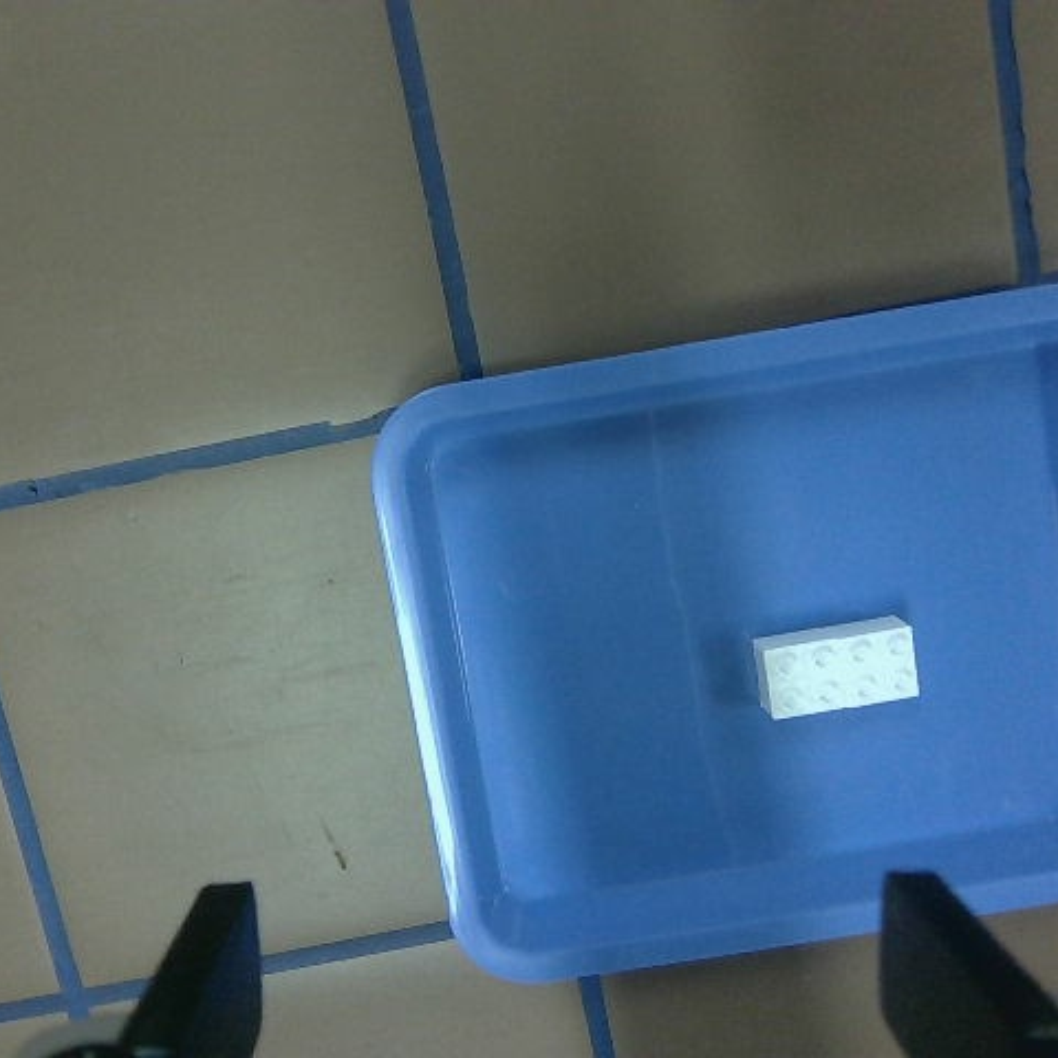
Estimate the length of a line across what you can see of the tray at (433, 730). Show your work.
True span ≈ 26.5 cm
Edges: (763, 334), (862, 934)
Span in pixels = sqrt((862 - 763)^2 + (934 - 334)^2) = 608 px
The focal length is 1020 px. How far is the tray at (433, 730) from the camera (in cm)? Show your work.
Depth = focal length * true span / span in pixels = 1020 * 26.5 / 608 = 44.5 cm
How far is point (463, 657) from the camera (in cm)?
45.8
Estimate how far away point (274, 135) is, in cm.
42.6
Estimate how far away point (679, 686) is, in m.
0.46
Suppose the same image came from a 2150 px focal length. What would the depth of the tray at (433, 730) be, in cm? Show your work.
Depth = focal length * true span / span in pixels = 2150 * 26.5 / 608 = 93.7 cm
